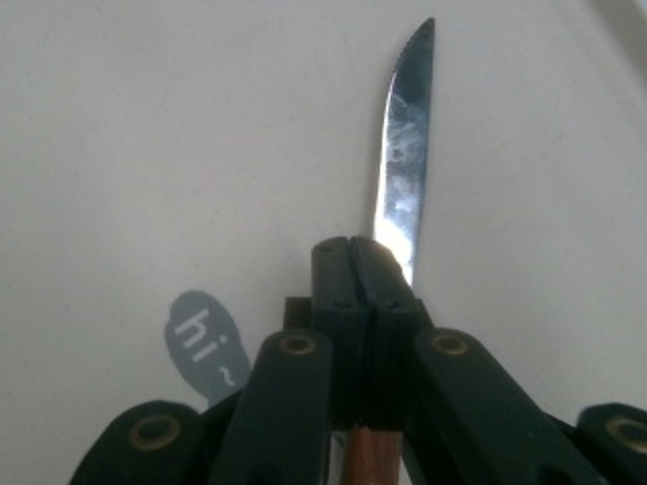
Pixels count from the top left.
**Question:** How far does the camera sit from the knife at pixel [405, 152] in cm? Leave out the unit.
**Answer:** 13.6

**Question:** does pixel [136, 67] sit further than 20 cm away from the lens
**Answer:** No

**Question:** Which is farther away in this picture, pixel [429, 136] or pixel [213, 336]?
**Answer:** pixel [429, 136]

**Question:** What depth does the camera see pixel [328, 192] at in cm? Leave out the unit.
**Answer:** 13.0

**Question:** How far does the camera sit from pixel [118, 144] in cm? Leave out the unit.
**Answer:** 12.1

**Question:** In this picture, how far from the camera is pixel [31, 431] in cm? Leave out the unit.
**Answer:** 10.2

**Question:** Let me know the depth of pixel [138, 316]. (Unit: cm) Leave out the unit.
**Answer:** 11.2

